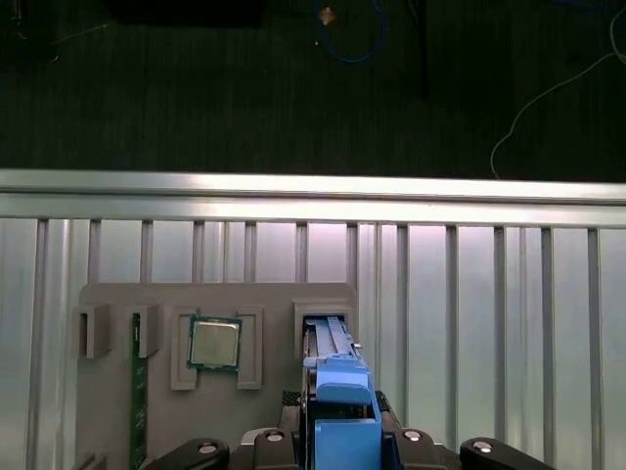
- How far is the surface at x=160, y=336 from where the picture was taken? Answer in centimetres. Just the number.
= 28.1
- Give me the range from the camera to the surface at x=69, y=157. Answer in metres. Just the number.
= 1.106
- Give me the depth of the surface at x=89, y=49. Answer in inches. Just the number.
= 44.1
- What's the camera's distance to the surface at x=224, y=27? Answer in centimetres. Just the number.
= 114.3
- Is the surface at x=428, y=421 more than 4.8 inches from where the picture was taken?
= Yes.
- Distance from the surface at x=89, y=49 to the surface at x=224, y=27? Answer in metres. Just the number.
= 0.399
